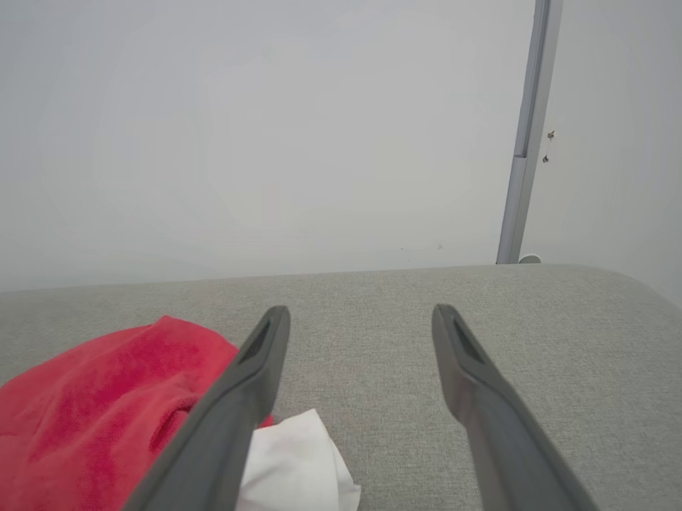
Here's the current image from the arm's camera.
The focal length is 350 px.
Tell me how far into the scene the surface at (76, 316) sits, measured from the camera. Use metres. 0.380
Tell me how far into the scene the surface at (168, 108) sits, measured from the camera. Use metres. 0.514
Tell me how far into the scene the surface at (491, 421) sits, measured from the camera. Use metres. 0.067
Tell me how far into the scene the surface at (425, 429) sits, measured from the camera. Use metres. 0.220
